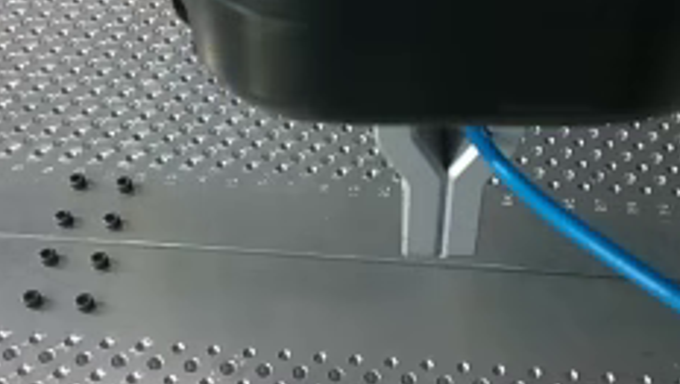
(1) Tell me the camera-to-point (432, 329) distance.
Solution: about 509 millimeters
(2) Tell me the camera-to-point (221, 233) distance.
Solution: about 555 millimeters
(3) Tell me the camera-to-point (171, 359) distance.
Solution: about 498 millimeters
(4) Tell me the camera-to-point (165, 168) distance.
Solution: about 591 millimeters
